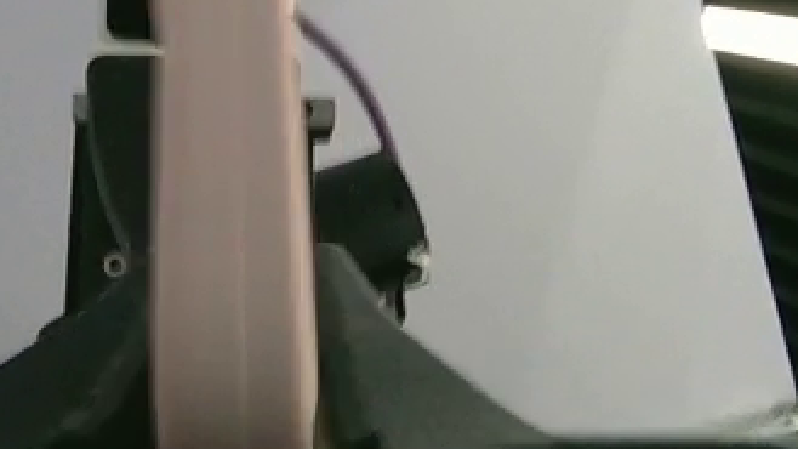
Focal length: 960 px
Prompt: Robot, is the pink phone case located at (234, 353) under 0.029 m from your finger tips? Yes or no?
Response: No.

